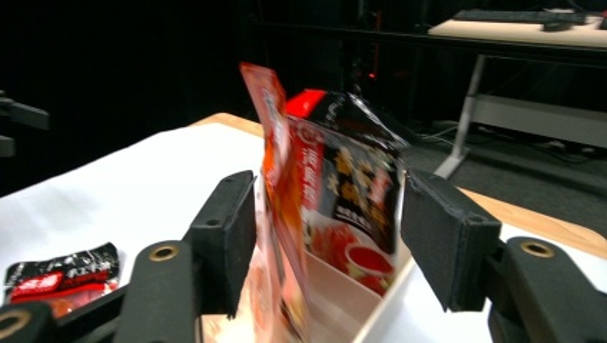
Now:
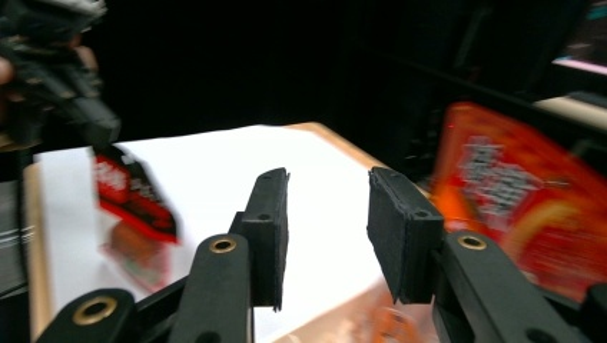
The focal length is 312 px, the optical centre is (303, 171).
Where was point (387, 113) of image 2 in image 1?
[308, 80]
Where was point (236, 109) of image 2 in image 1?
[158, 121]
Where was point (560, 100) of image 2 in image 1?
[449, 22]
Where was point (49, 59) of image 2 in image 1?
out of view
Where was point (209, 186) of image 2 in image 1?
[113, 210]
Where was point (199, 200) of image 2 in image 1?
[103, 227]
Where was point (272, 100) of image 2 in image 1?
[192, 102]
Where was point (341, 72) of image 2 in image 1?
[249, 53]
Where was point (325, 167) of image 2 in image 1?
[232, 154]
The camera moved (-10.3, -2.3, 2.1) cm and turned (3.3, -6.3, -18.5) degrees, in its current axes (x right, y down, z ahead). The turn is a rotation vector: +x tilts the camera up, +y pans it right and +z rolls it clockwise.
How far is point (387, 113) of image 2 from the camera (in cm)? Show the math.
In image 1: (308, 80)
Lens distortion: small
With the camera's turn undone = (308, 80) rotated by (-3.3, 6.3, 18.5) degrees = (367, 110)
Shift in x = 367 - 387 = -20 px
Pixels from centre = 367 - 303 = 64 px
Depth = (focal length * move right - pixels from centre * move ahead) / shift = (312 * (-10.3) - 64 * 2.1) / (-20) = (-3213.6 - 134.4) / (-20) = -3348 / (-20) = 167.4 cm
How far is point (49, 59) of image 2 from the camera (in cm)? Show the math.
In image 1: out of view, so can't triangulate
Estimated depth: about 27.0 cm
